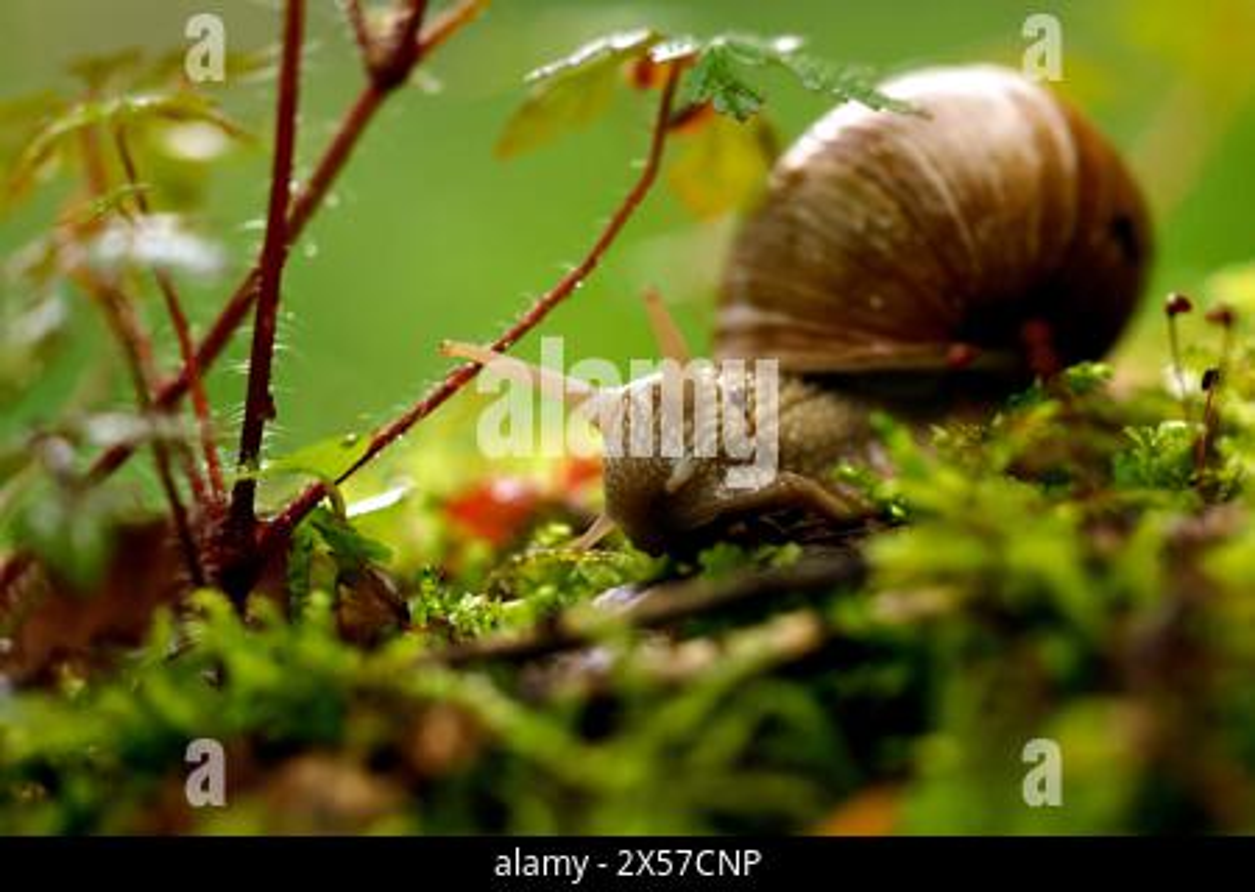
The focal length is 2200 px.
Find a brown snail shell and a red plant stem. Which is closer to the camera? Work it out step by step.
Brown snail shell: at (938, 235), depth ≈ 22.3 cm
Red plant stem: at (508, 335), depth ≈ 18.5 cm
Depths: 18.5 < 22.3
Closer: red plant stem
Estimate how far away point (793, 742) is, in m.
0.135
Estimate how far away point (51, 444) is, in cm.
14.6
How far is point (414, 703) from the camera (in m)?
0.139
